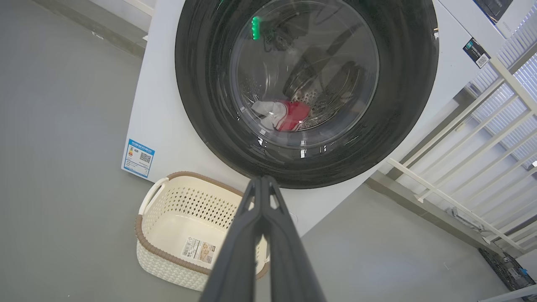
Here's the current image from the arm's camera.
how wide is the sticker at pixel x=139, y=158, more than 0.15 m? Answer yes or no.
No.
